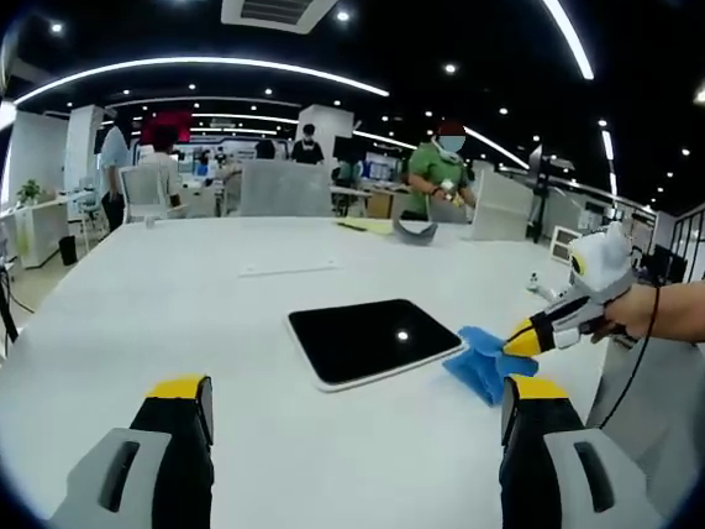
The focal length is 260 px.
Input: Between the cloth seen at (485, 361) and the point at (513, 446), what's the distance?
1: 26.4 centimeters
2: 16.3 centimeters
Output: 1
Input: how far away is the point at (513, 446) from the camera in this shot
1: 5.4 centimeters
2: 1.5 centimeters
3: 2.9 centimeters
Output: 1
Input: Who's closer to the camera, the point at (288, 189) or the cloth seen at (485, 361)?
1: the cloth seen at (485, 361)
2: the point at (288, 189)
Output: 1
